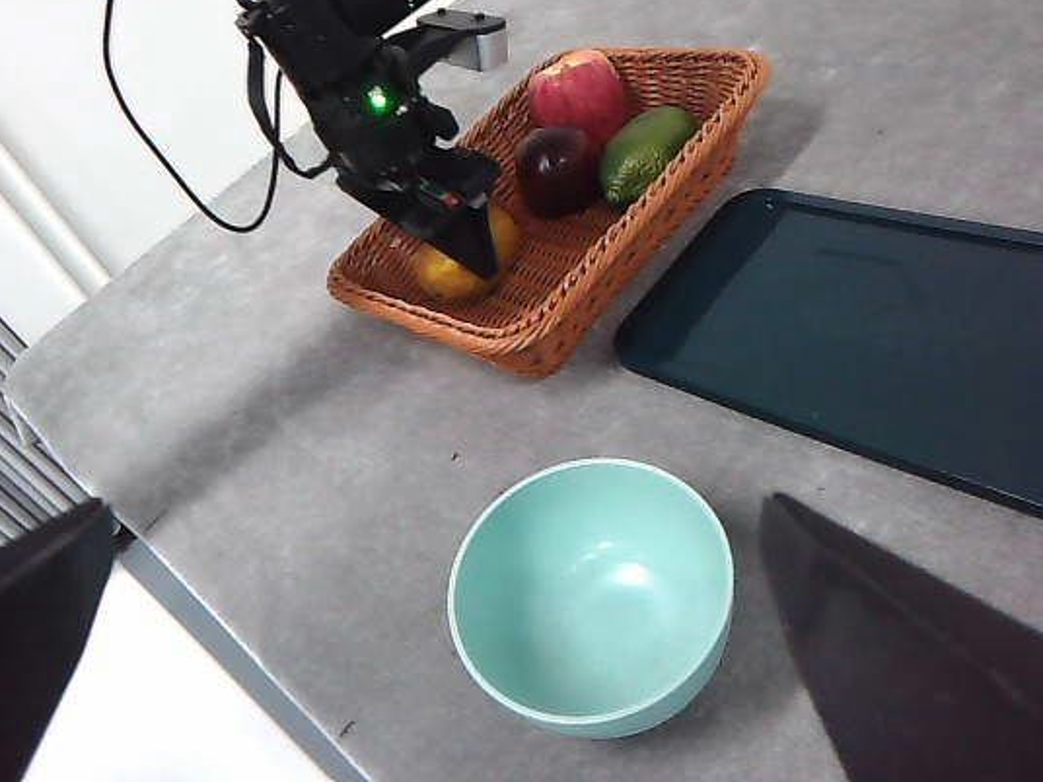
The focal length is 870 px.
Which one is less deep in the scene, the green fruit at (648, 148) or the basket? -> the basket
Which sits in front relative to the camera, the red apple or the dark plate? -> the dark plate
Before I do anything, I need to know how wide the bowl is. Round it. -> about 5 inches
